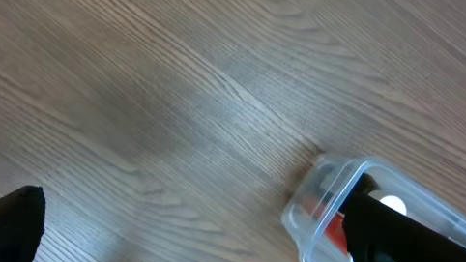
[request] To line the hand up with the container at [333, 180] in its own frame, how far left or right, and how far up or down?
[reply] right by 18.0 centimeters, down by 20.7 centimeters
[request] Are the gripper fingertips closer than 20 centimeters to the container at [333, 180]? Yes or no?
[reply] no
